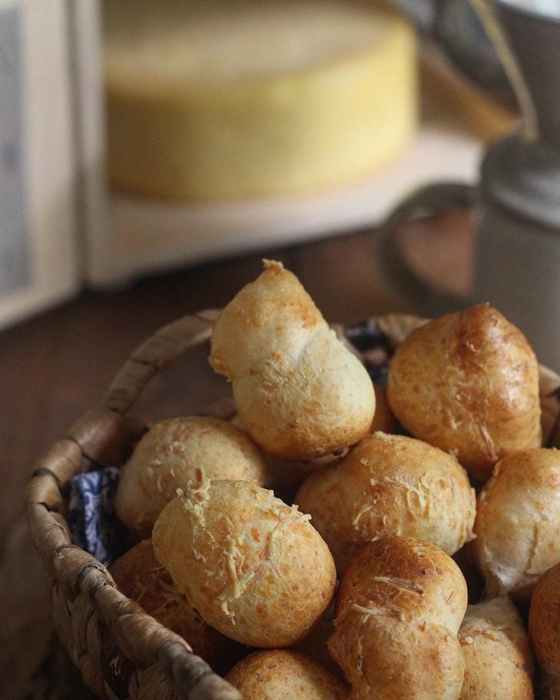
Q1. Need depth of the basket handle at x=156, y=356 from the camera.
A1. 0.588 m

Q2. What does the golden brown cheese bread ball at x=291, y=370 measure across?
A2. 0.039 m

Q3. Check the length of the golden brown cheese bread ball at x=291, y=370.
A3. 0.061 m

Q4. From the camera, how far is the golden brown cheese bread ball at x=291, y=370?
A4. 0.521 m

